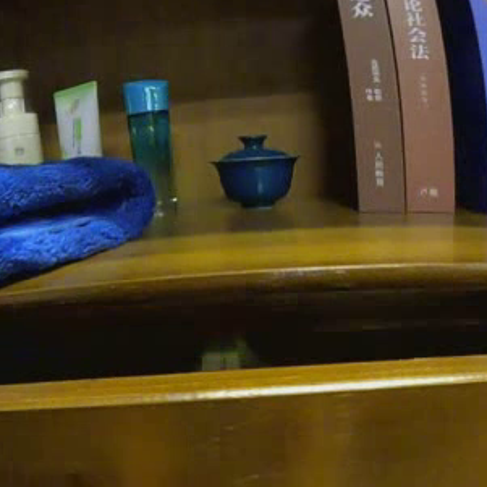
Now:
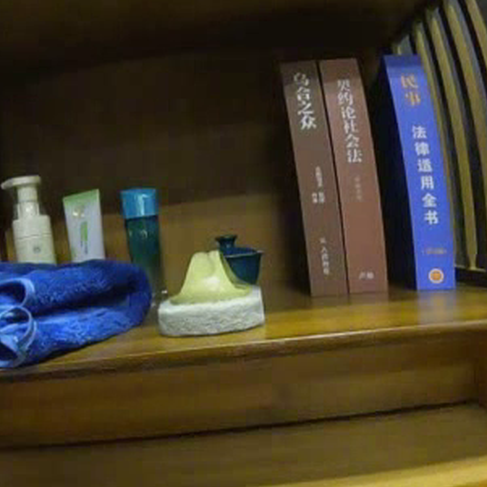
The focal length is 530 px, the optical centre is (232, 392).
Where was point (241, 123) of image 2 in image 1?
[277, 18]
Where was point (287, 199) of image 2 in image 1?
[330, 101]
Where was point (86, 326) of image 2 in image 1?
[60, 239]
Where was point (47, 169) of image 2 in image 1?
[38, 66]
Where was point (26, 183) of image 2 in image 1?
[9, 78]
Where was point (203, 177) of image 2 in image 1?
[227, 74]
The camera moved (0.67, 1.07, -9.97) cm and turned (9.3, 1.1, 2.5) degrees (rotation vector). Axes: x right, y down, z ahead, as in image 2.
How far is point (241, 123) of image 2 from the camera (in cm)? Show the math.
Same point in image 1: (277, 18)
Lens distortion: too large to triangulate
Depth ≈ 56.5 cm
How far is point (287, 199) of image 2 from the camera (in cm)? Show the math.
Same point in image 1: (330, 101)
Lens distortion: too large to triangulate
Depth ≈ 59.3 cm
